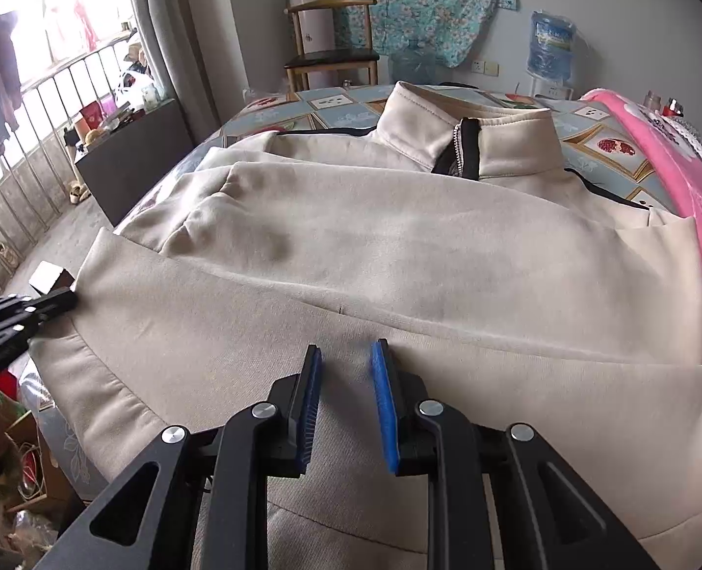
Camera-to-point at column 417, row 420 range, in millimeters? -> approximately 76mm
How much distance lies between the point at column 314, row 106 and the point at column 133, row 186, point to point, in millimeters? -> approximately 1183mm
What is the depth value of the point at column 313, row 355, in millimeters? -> approximately 116mm
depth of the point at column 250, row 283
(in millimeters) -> approximately 162mm
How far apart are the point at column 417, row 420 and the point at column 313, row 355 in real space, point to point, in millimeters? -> approximately 52mm
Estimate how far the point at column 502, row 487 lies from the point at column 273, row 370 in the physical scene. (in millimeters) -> approximately 103mm
